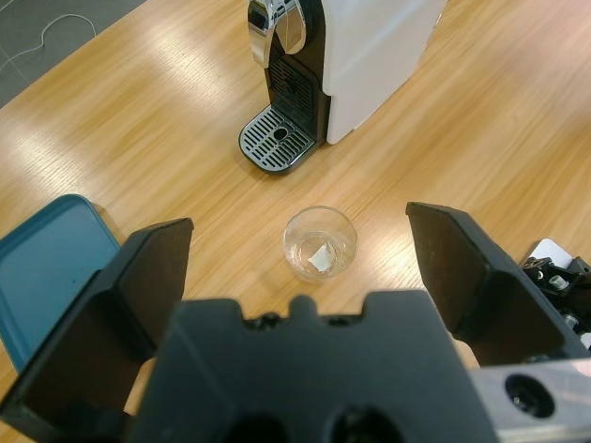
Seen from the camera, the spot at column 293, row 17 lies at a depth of 22.5 centimeters.
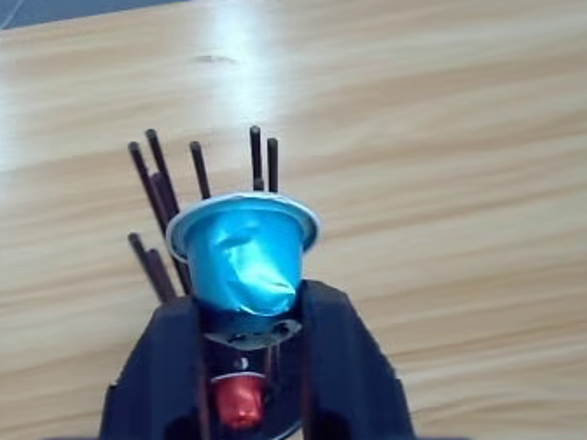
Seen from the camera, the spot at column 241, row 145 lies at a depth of 43.3 centimeters.
